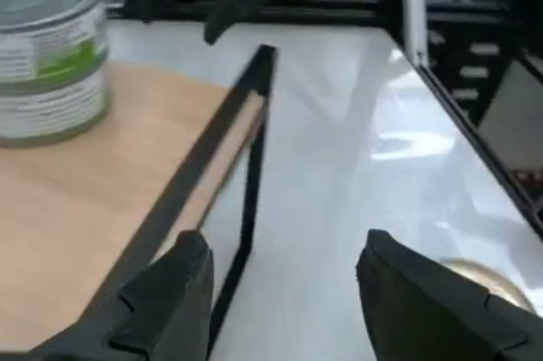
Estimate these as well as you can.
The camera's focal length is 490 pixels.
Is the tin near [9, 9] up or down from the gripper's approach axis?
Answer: up
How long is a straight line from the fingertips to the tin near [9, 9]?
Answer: about 187 mm
